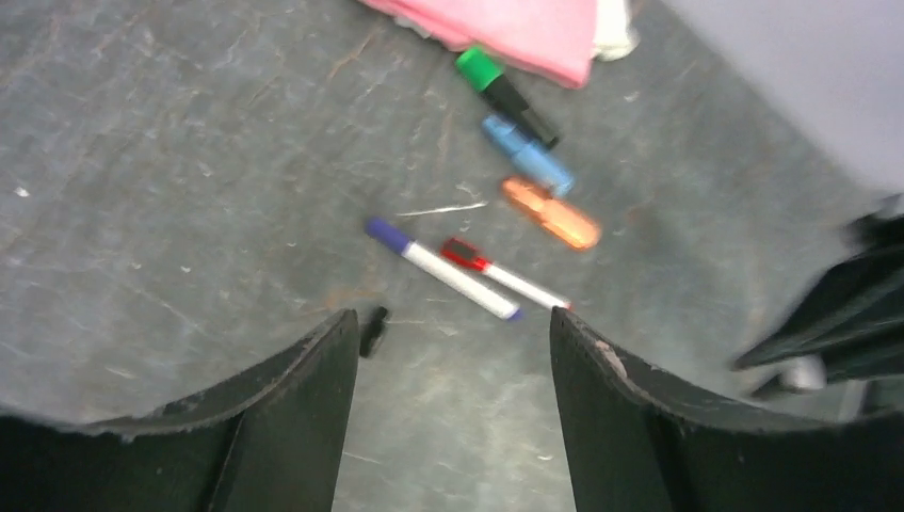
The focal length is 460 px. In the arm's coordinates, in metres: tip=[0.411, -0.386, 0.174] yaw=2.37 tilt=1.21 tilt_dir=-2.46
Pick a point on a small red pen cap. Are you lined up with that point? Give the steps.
Small red pen cap: at (456, 251)
Going straight down, the gripper lands at: (385, 360)
Error right in the picture ≈ 0.046 m
Error up in the picture ≈ 0.074 m
Picture right, in the arm's axes = (cos(yaw), sin(yaw)) = (cos(2.37), sin(2.37)) = (-0.717, 0.697)
Picture up, in the arm's axes = (-sin(yaw), cos(yaw)) = (-0.697, -0.717)
Move = error right · picture right + error up · picture up = 0.046 · (-0.717, 0.697) + 0.074 · (-0.697, -0.717) = (-0.085, -0.021) m
Goal = tip + move = (0.411, -0.386) + (-0.085, -0.021) = (0.326, -0.407) m
Length of the move = √((-0.085)² + (-0.021)²) = 0.088 m
Lined up (within 0.02 m)? 0.088 ≥ 0.02, so no
